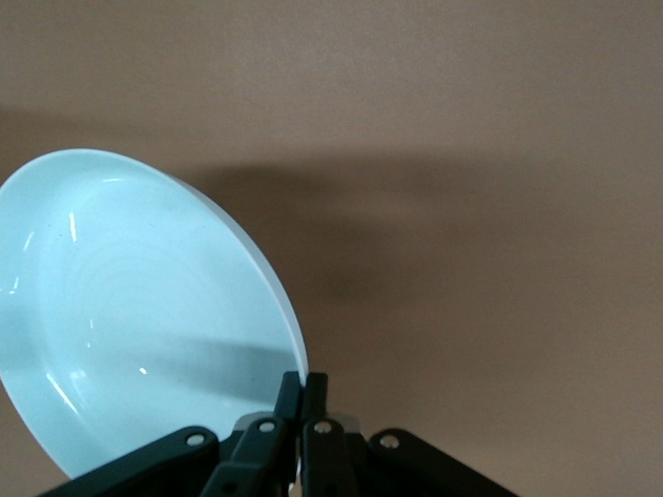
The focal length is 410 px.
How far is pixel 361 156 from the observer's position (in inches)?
12.47

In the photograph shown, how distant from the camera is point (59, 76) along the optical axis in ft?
1.013

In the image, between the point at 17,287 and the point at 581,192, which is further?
the point at 581,192

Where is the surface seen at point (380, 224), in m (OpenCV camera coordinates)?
(0.040, -0.020, 0.334)

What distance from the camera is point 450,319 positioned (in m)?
0.360

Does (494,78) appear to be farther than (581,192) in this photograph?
No

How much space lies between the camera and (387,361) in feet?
1.239

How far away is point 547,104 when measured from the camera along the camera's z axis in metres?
0.297

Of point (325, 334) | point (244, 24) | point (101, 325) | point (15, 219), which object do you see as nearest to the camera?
point (15, 219)

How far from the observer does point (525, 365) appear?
37.2cm

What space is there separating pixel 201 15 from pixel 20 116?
0.167 meters

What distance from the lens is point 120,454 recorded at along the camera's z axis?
202 mm

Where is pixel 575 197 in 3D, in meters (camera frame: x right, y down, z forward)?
(0.193, -0.041, 0.319)

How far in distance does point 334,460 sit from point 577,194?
0.307 meters

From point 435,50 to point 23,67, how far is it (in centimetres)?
30.8

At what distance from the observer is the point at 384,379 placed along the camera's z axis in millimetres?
385

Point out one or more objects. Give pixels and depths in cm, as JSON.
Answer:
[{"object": "plate", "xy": [132, 312], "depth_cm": 18.9}]

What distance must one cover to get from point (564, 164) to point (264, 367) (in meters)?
0.275
